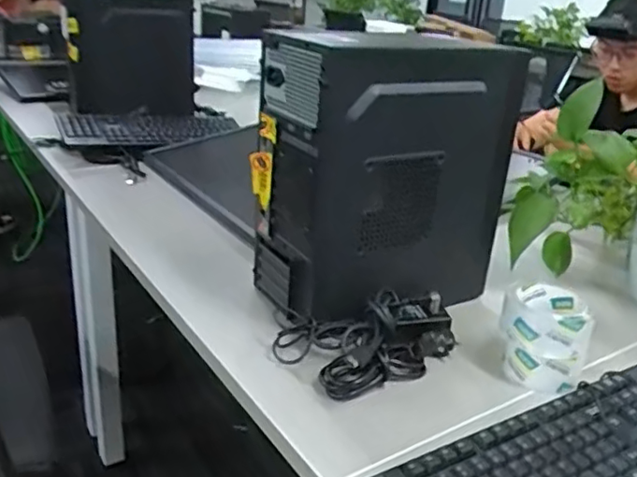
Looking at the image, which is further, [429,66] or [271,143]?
[271,143]

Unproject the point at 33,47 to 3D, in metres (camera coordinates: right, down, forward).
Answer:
(-0.985, -0.661, 2.132)

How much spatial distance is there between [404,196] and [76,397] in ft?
4.302

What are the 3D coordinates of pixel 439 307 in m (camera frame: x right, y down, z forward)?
(0.153, 0.087, 0.782)

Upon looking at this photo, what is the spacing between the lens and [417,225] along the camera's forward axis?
2.529ft

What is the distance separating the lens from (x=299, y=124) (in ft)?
2.351

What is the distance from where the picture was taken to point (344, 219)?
2.395 feet

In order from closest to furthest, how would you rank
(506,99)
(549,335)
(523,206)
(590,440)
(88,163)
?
(590,440) < (549,335) < (506,99) < (523,206) < (88,163)

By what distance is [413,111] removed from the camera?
2.332ft

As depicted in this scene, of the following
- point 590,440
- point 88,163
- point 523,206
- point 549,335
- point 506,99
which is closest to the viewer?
point 590,440

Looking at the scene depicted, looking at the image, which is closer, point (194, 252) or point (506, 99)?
point (506, 99)

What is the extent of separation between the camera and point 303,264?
750 millimetres

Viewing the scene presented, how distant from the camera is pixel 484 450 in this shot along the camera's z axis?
573 millimetres

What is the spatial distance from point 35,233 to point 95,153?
140.3cm

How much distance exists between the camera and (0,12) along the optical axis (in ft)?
7.137

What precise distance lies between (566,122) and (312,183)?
40.0cm

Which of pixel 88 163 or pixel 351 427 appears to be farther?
pixel 88 163

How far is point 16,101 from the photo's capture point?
1720 millimetres

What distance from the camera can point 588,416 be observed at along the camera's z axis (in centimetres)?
63.0

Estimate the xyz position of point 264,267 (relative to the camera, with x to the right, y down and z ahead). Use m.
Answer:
(-0.076, 0.041, 0.863)

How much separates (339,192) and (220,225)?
0.610m

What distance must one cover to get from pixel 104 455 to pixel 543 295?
116.0cm

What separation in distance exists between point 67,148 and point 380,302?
0.908 meters
